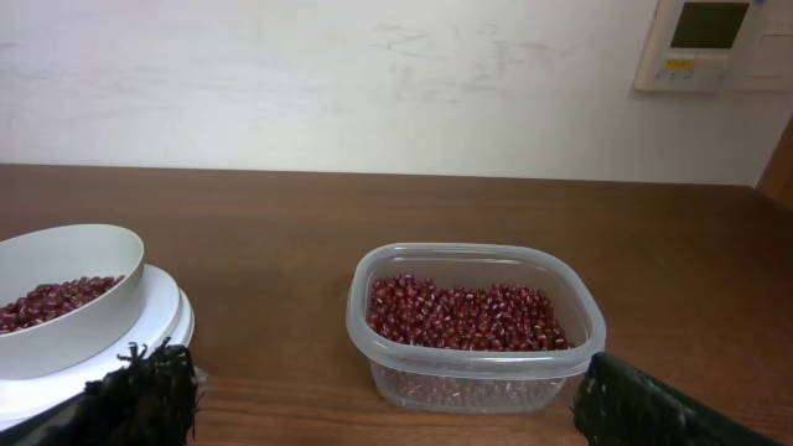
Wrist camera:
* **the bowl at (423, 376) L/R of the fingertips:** right
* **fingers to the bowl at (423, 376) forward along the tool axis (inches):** 4.3
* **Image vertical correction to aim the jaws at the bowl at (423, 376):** down
